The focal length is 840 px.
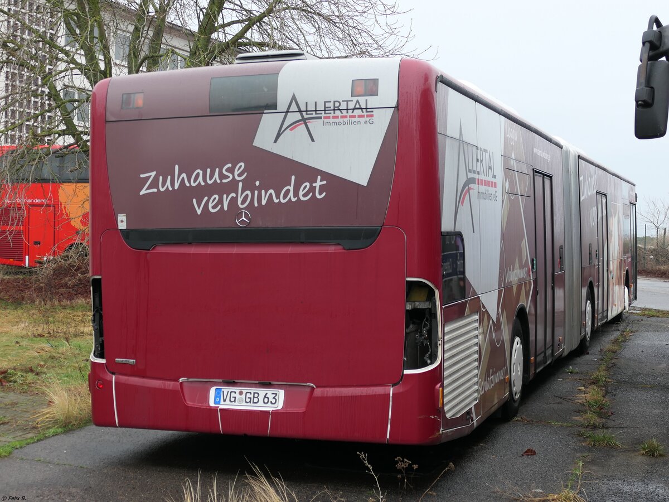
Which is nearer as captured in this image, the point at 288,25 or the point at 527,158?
the point at 527,158

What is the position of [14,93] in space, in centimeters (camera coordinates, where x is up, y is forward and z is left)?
(265, 1419, 540)

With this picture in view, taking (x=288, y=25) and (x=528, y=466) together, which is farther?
(x=288, y=25)

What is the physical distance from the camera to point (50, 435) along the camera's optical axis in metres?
7.44

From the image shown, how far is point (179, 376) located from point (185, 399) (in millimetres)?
173

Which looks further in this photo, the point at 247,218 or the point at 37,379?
the point at 37,379

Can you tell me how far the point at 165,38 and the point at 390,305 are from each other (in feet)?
40.5

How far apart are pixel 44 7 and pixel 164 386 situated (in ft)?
34.5

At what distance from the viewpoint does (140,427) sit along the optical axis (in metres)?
6.14

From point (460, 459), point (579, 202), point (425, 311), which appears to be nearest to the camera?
point (425, 311)

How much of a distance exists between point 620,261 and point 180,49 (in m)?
9.91

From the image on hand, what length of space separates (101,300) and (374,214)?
2253mm

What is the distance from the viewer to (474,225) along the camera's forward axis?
257 inches

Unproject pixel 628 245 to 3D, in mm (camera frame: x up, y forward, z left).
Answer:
(132, 18984, -6642)

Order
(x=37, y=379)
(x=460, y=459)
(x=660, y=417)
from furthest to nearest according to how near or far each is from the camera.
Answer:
1. (x=37, y=379)
2. (x=660, y=417)
3. (x=460, y=459)

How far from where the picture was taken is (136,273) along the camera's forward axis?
20.2ft

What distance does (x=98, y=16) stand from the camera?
14438 mm

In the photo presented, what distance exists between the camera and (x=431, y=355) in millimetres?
5633

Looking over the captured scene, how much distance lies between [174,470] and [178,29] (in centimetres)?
1096

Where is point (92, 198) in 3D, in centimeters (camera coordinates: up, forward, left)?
(39, 629, 181)

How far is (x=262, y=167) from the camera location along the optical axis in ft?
19.2

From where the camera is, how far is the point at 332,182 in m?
5.71

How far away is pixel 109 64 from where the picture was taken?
14.9 m
